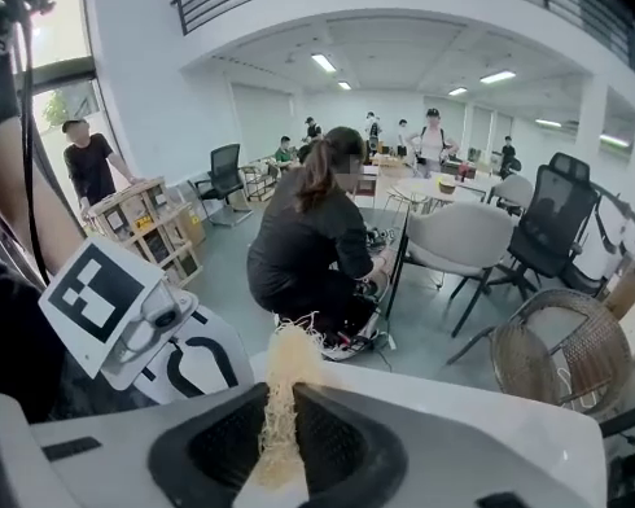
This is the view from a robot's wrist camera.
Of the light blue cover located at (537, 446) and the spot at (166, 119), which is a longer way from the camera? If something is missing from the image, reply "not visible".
not visible
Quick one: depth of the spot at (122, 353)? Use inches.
~3.5in.
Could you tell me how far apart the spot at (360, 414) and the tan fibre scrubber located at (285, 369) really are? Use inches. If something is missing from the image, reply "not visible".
~1.9in.
